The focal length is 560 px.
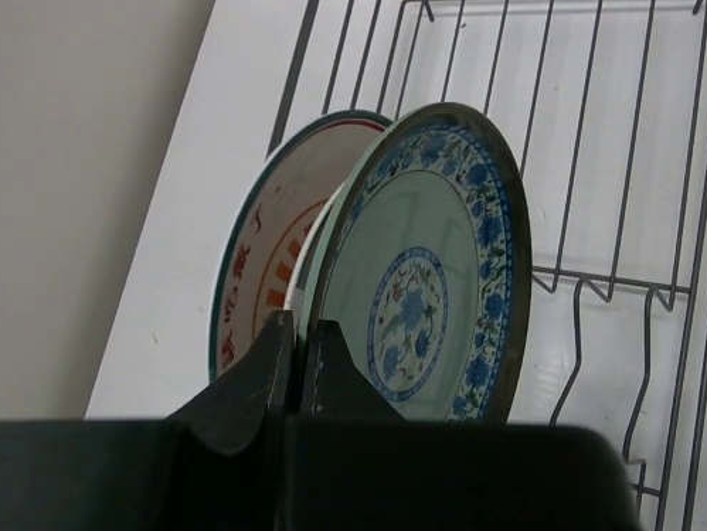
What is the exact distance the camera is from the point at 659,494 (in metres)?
0.31

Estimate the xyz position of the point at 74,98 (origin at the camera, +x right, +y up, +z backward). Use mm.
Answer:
(-214, 128, -416)

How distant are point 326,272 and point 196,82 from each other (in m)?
0.42

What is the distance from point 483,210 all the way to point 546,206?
16.4cm

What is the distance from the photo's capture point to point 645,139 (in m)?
0.36

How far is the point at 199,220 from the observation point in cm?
45.6

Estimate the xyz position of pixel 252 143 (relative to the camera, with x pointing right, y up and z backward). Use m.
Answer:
(-0.083, 0.100, -0.455)

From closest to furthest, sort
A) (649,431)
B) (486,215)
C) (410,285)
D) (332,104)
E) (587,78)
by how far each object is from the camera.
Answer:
(410,285) → (486,215) → (649,431) → (587,78) → (332,104)

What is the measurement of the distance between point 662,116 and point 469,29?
0.15 m

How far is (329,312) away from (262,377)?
6.5cm

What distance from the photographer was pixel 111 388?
1.468 ft

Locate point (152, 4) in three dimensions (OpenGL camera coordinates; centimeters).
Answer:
(-17.4, 22.5, -47.1)

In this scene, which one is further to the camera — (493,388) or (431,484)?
(493,388)

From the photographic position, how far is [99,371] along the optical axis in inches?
17.91

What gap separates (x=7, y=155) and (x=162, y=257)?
136mm

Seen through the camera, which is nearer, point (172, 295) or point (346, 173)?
point (346, 173)

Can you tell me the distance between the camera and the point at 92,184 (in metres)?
0.45

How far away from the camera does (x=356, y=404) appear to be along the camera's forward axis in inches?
3.39

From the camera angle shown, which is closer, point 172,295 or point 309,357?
point 309,357

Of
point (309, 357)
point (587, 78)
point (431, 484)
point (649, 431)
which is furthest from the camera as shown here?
point (587, 78)

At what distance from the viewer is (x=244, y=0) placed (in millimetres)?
496

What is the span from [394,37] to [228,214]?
0.19 meters

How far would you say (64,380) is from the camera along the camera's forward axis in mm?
449
